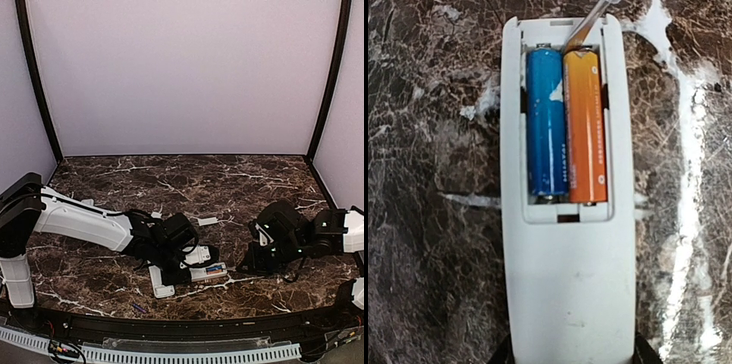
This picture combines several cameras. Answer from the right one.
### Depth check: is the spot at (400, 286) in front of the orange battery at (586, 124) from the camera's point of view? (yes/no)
No.

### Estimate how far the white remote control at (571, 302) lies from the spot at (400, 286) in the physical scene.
The segment joining the spot at (400, 286) and the white remote control at (571, 302) has a length of 7.3 cm.

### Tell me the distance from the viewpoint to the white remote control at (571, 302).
Looking through the camera, the white remote control at (571, 302) is about 7.3 cm away.

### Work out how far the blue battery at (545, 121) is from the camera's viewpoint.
The camera is separated from the blue battery at (545, 121) by 7.7 cm.

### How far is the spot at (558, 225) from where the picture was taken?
The depth at the spot at (558, 225) is 7.5 cm.

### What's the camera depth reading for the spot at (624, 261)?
The z-distance from the camera to the spot at (624, 261) is 7.3 cm.

